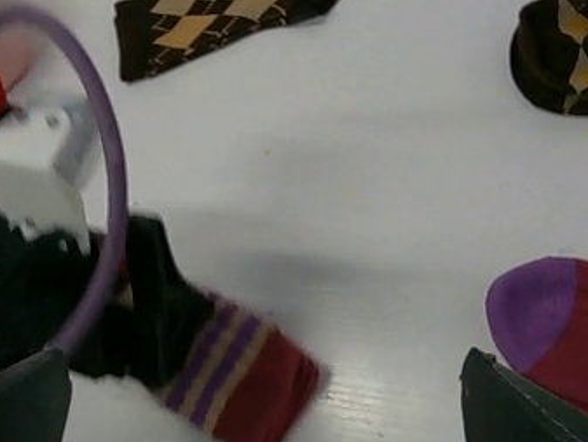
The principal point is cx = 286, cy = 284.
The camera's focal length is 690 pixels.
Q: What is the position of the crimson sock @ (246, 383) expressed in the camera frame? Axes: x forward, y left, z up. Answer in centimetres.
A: 40.7, 2.3, -5.8
